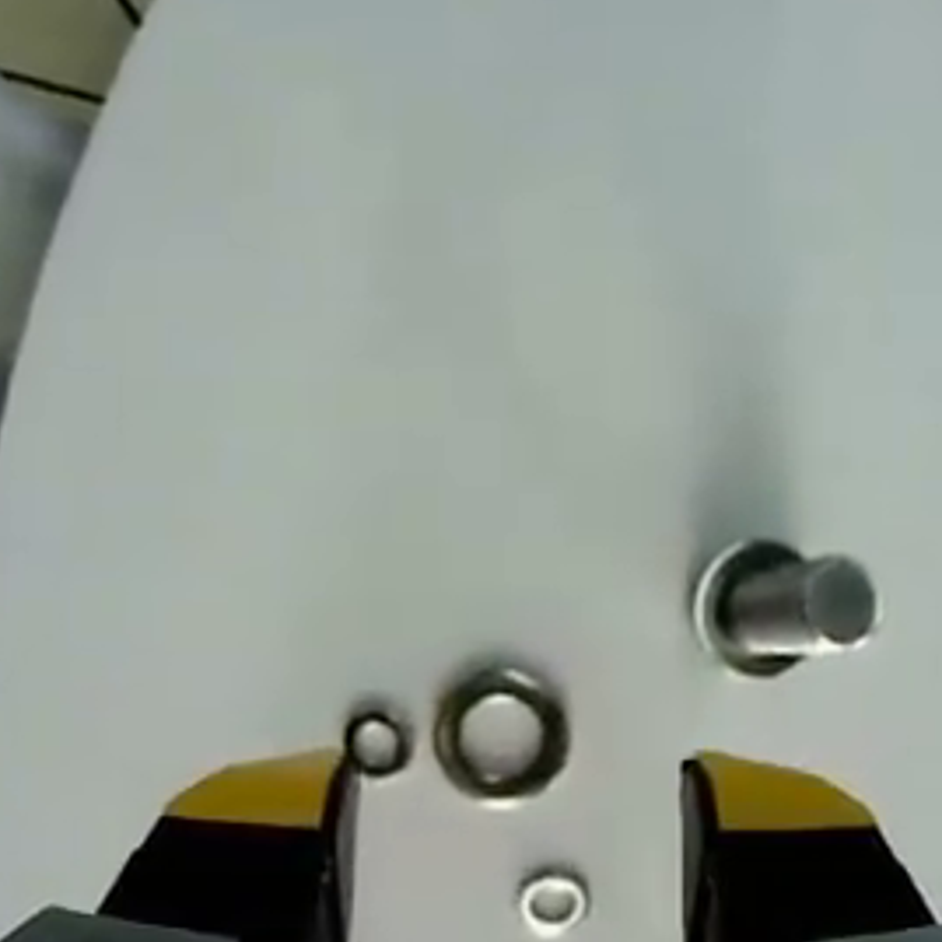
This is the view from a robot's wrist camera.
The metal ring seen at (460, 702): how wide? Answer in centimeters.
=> 3.5
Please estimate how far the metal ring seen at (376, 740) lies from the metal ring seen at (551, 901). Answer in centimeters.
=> 6.5
